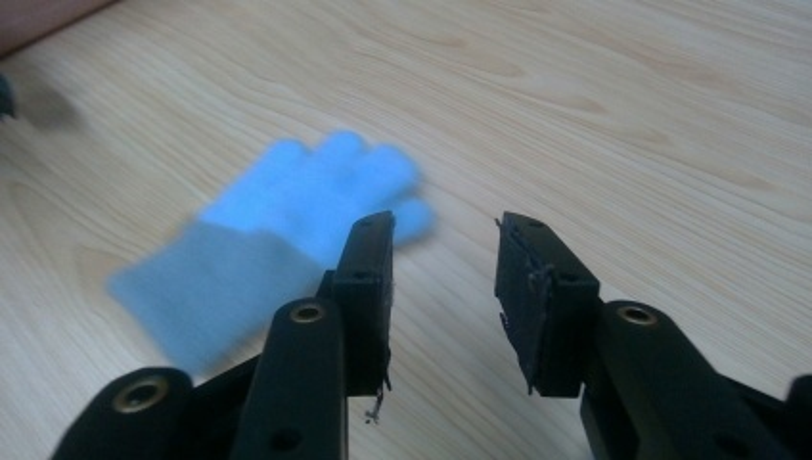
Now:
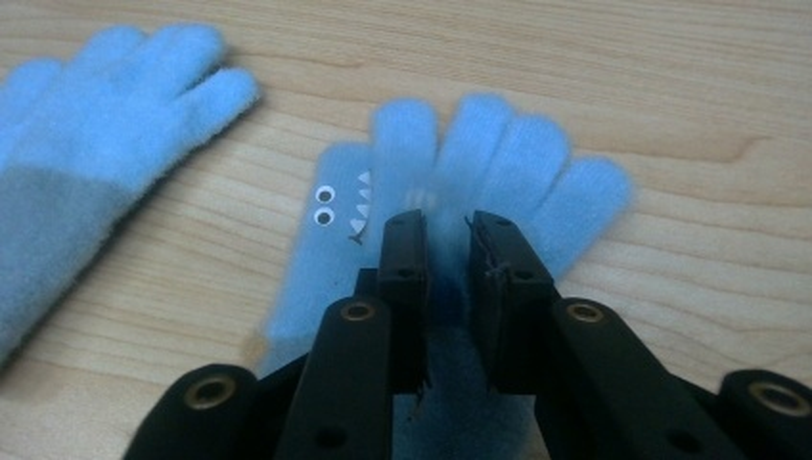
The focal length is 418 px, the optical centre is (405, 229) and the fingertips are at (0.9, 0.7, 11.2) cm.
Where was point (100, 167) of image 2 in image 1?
[316, 249]
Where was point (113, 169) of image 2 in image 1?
[325, 254]
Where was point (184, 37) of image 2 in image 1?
[393, 155]
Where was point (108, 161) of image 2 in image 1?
[322, 246]
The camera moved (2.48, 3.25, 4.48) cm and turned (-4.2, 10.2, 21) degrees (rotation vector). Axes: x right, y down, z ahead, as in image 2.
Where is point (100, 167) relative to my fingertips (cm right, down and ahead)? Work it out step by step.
In image 1: (316, 249)
Lens distortion: small
Without the rotation = (316, 249) rotated by (4.2, -10.2, -21) degrees = (245, 265)
Disparity in x = 245 − 100 = 145 px
Pixels from centre = 245 − 405 = -160 px
Depth = (focal length × move right − pixels from centre × move ahead) / disparity = (418 × 2.48 − (-160) × 4.48) / 145 = (1036.64 − (-716.8)) / 145 = 1753.44 / 145 = 12.1 cm
Right of the camera = (x − centre x) × depth / focal length = (100 − 405) × 12.1 / 418 = -8.8 cm
Down from the camera = (y − centre y) × depth / focal length = (167 − 229) × 12.1 / 418 = -1.8 cm
From the fingertips = (right, down, depth) − fingertips = (-8.8, -1.8, 12.1) − (0.9, 0.7, 11.2) = (-9.7, -2.5, 0.9) cm
Between the fingers? no
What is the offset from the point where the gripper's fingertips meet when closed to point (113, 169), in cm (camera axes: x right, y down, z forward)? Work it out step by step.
In image 1: (325, 254)
Lens distortion: small
Without the rotation = (325, 254) rotated by (4.2, -10.2, -21) degrees = (256, 267)
Disparity in x = 256 − 113 = 143 px
Pixels from centre = 256 − 405 = -149 px
Depth = (focal length × move right − pixels from centre × move ahead) / disparity = (418 × 2.48 − (-149) × 4.48) / 143 = (1036.64 − (-667.52)) / 143 = 1704.16 / 143 = 11.9 cm
Right of the camera = (x − centre x) × depth / focal length = (113 − 405) × 11.9 / 418 = -8.3 cm
Down from the camera = (y − centre y) × depth / focal length = (169 − 229) × 11.9 / 418 = -1.7 cm
From the fingertips = (right, down, depth) − fingertips = (-8.3, -1.7, 11.9) − (0.9, 0.7, 11.2) = (-9.2, -2.4, 0.7) cm
Between the fingers? no
